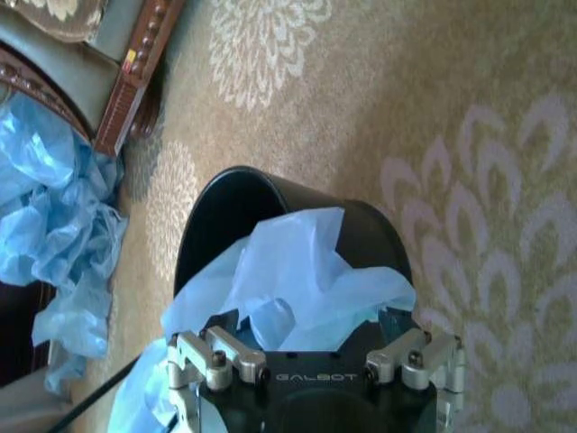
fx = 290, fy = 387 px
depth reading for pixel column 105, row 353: 118.7 cm
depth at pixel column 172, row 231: 91.1 cm
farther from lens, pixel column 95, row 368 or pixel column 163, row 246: pixel column 95, row 368
